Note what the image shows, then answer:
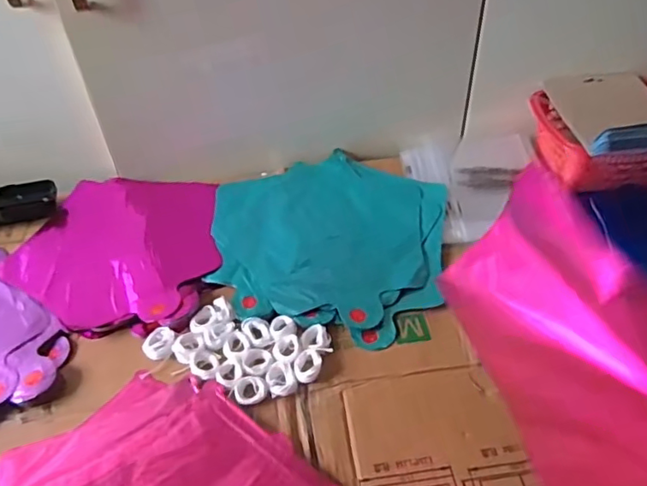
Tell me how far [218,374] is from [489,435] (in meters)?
0.240

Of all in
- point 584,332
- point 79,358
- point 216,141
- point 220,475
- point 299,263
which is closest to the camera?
point 584,332

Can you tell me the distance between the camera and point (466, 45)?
0.685 metres

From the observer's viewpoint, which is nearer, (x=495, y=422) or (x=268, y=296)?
(x=495, y=422)

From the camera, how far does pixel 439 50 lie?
69.1 cm

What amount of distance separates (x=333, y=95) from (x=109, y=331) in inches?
15.66

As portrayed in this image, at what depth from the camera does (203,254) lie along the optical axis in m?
0.612

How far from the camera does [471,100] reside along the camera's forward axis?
744 mm

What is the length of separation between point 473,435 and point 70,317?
0.403m

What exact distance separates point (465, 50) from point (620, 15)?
349 millimetres

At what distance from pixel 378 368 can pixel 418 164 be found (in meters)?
0.322

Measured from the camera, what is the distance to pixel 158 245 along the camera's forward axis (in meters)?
0.632

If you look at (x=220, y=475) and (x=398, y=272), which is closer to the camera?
(x=220, y=475)

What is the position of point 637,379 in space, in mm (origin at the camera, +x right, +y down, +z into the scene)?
(142, 62, 251)

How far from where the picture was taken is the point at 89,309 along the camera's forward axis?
22.42 inches

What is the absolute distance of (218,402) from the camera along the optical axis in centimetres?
47.7

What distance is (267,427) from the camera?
47.3 centimetres

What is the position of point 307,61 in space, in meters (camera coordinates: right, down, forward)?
(-0.020, -0.229, 0.698)

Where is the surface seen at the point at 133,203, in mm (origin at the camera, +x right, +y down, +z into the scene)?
(-238, -50, 697)

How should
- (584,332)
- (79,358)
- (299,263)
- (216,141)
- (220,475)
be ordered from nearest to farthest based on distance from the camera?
(584,332), (220,475), (79,358), (299,263), (216,141)

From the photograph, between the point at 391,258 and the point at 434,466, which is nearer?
the point at 434,466

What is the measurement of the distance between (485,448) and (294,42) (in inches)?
19.86

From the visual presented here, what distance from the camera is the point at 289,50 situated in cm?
69.0
